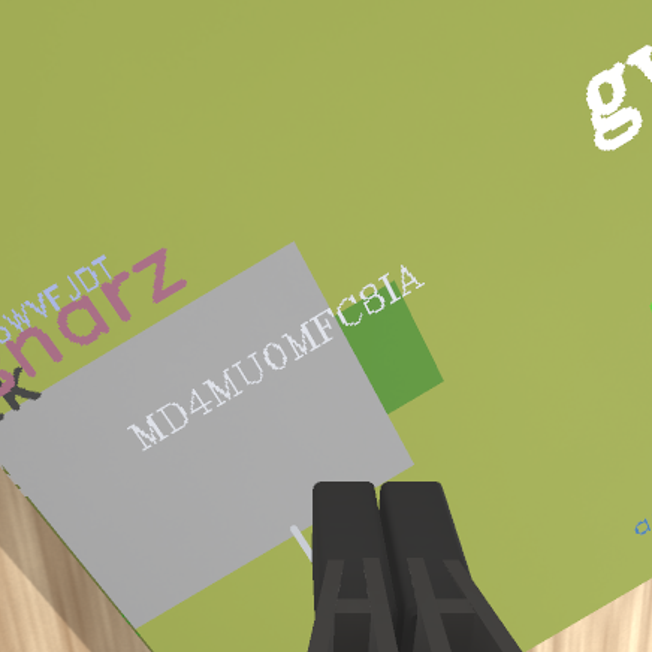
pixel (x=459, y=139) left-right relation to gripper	Right
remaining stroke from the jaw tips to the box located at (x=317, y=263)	5.1 cm
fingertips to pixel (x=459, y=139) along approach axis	5.9 cm
